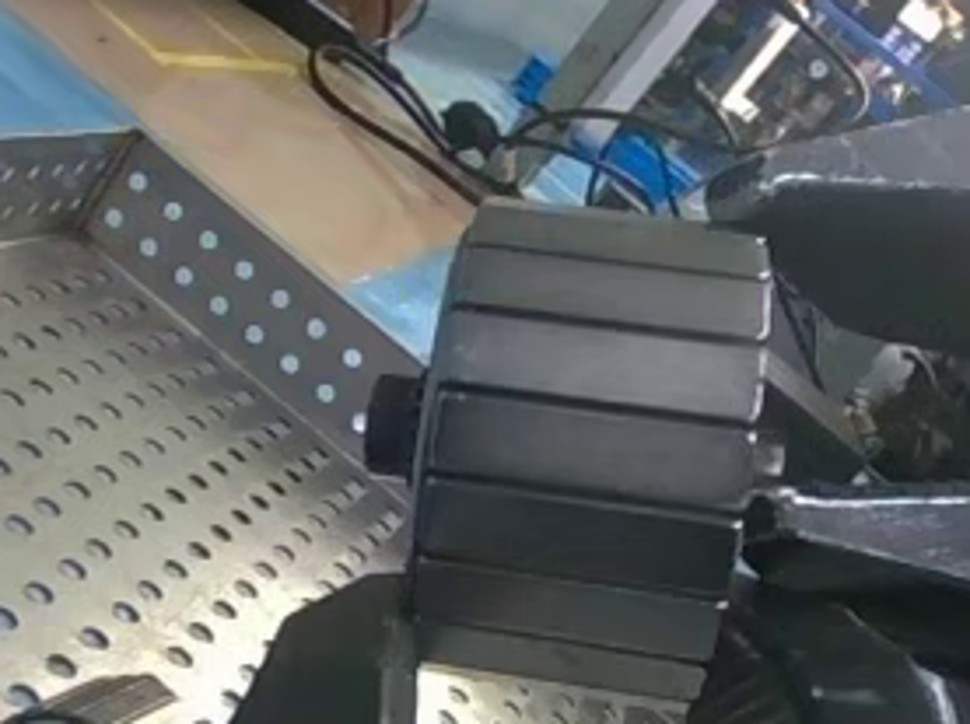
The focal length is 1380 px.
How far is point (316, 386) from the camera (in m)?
0.43
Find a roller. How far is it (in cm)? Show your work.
Location: (586, 431)
Opposite edges: (574, 683), (648, 220)
Span in pixels = sqrt((648 - 574)**2 + (683 - 220)**2) = 469 px
Actual span ~ 3.6 cm
Depth = focal length * actual span / span in pixels = 1380 * 3.6 / 469 = 10.6 cm
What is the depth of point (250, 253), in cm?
42.5
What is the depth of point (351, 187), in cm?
71.6
